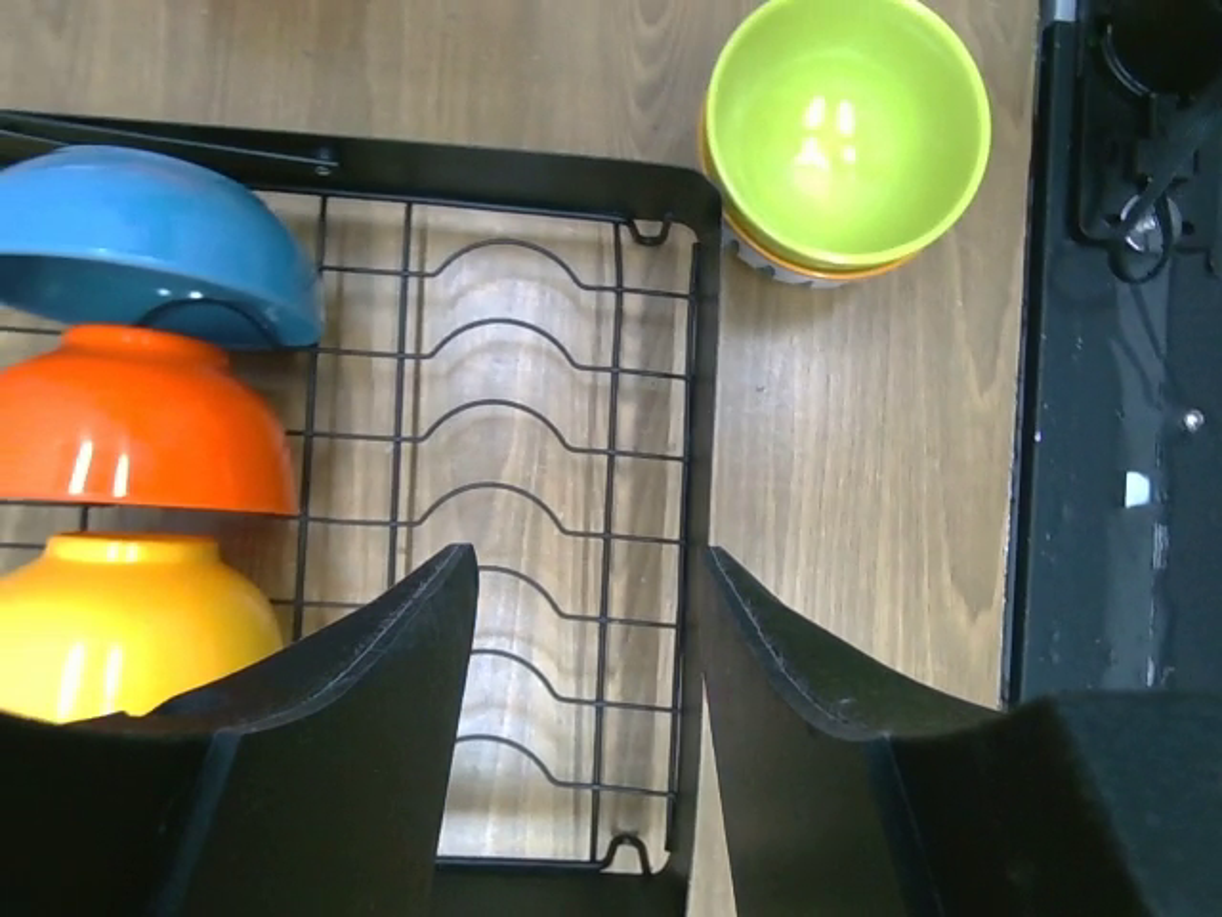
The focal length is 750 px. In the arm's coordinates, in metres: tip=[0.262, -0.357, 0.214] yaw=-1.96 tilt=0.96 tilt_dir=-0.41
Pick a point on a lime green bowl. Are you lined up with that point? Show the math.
Lime green bowl: pixel (850, 128)
Where the gripper would land if lowered vertically: (586, 545)
Offset right in the image ≈ 0.111 m
Offset up in the image ≈ 0.175 m
Image right, in the arm's axes = (cos(yaw), sin(yaw)) = (cos(-1.96), sin(-1.96)) = (-0.379, -0.925)
Image up, in the arm's axes = (-sin(yaw), cos(yaw)) = (0.925, -0.379)
Move = offset right × image right + offset up × image up = 0.111 × (-0.379, -0.925) + 0.175 × (0.925, -0.379) = (0.120, -0.169) m
New position = tip + move = (0.262, -0.357) + (0.120, -0.169) = (0.382, -0.526) m
Length of the move = √(0.120² + (-0.169)²) = 0.207 m
Lined up (within 0.02 m)? 0.207 ≥ 0.02, so no
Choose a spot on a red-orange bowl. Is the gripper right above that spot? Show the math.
Red-orange bowl: pixel (128, 415)
Where the gripper would land if lowered vertically: (586, 545)
Offset right in the image ≈ -0.141 m
Offset up in the image ≈ 0.041 m
Image right, in the arm's axes = (cos(yaw), sin(yaw)) = (cos(-1.96), sin(-1.96)) = (-0.379, -0.925)
Image up, in the arm's axes = (-sin(yaw), cos(yaw)) = (0.925, -0.379)
Move = offset right × image right + offset up × image up = -0.141 × (-0.379, -0.925) + 0.041 × (0.925, -0.379) = (0.091, 0.115) m
New position = tip + move = (0.262, -0.357) + (0.091, 0.115) = (0.353, -0.242) m
Length of the move = √(0.091² + 0.115²) = 0.147 m
Lined up (within 0.02 m)? 0.147 ≥ 0.02, so no
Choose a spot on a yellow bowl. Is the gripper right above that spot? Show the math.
Yellow bowl: pixel (117, 621)
Where the gripper would land if lowered vertically: (586, 545)
Offset right in the image ≈ -0.145 m
Offset up in the image ≈ -0.023 m
Image right, in the arm's axes = (cos(yaw), sin(yaw)) = (cos(-1.96), sin(-1.96)) = (-0.379, -0.925)
Image up, in the arm's axes = (-sin(yaw), cos(yaw)) = (0.925, -0.379)
Move = offset right × image right + offset up × image up = -0.145 × (-0.379, -0.925) + (-0.023) × (0.925, -0.379) = (0.034, 0.143) m
New position = tip + move = (0.262, -0.357) + (0.034, 0.143) = (0.296, -0.214) m
Length of the move = √(0.034² + 0.143²) = 0.147 m
Lined up (within 0.02 m)? 0.147 ≥ 0.02, so no
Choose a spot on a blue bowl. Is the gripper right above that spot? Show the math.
Blue bowl: pixel (117, 234)
Where the gripper would land if lowered vertically: (586, 545)
Offset right in the image ≈ -0.137 m
Offset up in the image ≈ 0.093 m
Image right, in the arm's axes = (cos(yaw), sin(yaw)) = (cos(-1.96), sin(-1.96)) = (-0.379, -0.925)
Image up, in the arm's axes = (-sin(yaw), cos(yaw)) = (0.925, -0.379)
Move = offset right × image right + offset up × image up = -0.137 × (-0.379, -0.925) + 0.093 × (0.925, -0.379) = (0.138, 0.091) m
New position = tip + move = (0.262, -0.357) + (0.138, 0.091) = (0.400, -0.266) m
Length of the move = √(0.138² + 0.091²) = 0.165 m
Lined up (within 0.02 m)? 0.165 ≥ 0.02, so no
